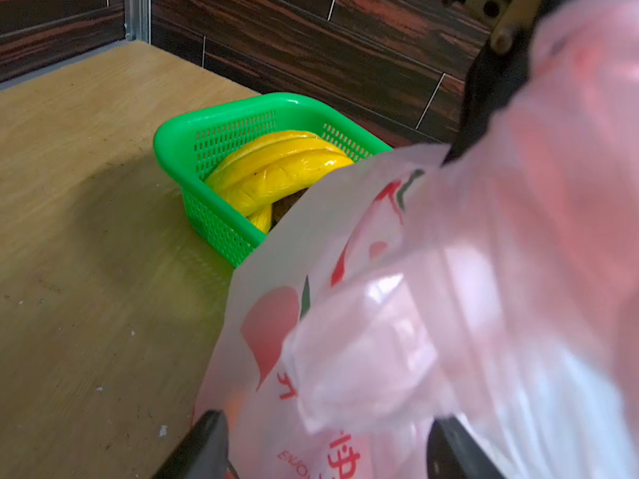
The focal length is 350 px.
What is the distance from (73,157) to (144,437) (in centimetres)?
31.8

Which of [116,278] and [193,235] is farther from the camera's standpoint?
[193,235]

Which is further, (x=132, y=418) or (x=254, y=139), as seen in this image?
(x=254, y=139)

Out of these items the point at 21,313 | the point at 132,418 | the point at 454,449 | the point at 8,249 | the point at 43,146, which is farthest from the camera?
the point at 43,146

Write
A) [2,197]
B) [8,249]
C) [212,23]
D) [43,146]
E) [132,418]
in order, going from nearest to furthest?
[132,418] → [8,249] → [2,197] → [43,146] → [212,23]

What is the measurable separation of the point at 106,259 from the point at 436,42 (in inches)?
22.78

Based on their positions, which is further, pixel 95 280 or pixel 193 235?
pixel 193 235

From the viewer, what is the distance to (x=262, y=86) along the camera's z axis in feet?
2.35

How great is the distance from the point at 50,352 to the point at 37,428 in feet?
0.17

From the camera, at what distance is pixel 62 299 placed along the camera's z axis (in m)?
0.31

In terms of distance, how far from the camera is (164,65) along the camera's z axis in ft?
2.05

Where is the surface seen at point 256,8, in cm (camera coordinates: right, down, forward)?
(-11.3, -39.2, 63.4)

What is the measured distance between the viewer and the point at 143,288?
33.7 centimetres

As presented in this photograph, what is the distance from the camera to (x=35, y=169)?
390 mm

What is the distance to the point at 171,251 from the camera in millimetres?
374

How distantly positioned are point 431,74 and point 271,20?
306 mm

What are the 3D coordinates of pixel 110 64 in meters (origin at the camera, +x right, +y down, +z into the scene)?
(-0.341, -0.268, 0.578)

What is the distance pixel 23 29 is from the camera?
19.45 inches

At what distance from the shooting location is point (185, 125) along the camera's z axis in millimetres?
362

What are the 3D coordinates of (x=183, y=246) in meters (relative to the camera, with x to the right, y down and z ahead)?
(-0.145, 0.007, 0.382)

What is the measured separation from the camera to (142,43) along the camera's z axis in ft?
2.15

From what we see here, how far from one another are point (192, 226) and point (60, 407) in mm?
191
